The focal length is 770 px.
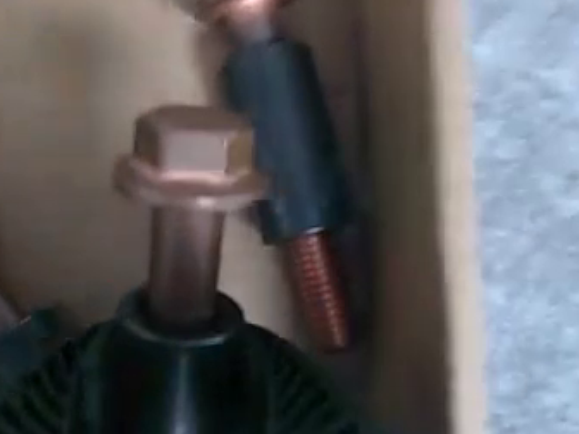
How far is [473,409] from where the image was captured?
10.7cm

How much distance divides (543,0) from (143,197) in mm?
110

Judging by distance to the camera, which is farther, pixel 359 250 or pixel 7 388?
pixel 359 250

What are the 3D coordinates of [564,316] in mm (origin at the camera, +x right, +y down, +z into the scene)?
(54, 19, 160)

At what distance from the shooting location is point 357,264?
14.9cm

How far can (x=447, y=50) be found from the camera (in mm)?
112

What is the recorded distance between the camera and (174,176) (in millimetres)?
93

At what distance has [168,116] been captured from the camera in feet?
0.309

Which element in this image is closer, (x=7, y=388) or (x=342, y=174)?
(x=7, y=388)

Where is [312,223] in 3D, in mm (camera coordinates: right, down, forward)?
(4, 1, 141)

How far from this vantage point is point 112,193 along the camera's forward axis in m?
0.153

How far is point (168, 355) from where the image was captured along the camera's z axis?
10.4cm

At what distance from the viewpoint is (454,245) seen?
11.0 centimetres

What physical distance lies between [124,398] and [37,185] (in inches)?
2.41

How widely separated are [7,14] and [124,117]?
0.033 meters

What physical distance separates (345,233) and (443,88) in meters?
0.042

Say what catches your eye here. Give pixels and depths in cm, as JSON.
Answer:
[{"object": "cardboard box", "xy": [398, 45], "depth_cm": 13.0}]
